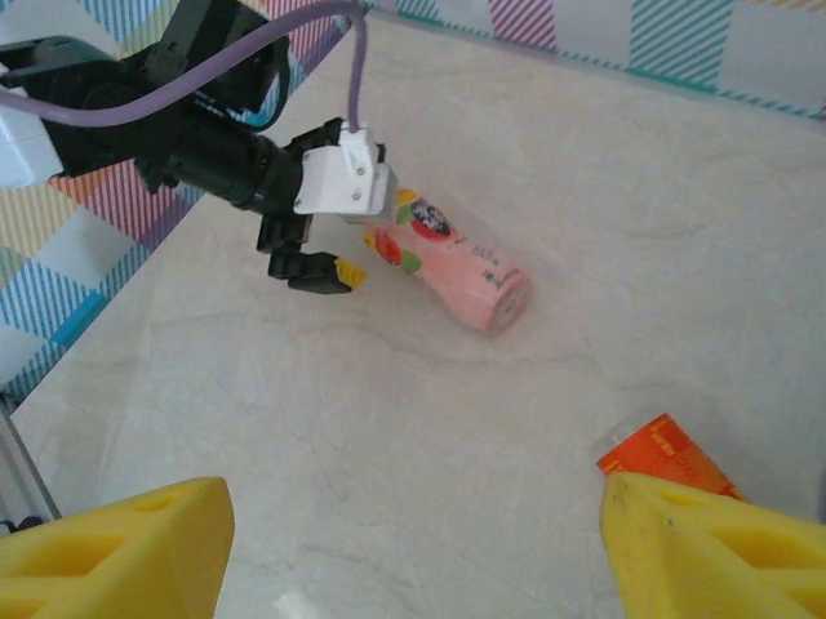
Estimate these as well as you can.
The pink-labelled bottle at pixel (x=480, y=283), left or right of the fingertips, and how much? right 0.055 m
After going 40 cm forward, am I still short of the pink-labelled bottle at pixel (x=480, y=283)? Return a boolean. false
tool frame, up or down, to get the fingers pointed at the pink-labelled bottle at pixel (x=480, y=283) down
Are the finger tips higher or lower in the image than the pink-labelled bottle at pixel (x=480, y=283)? lower
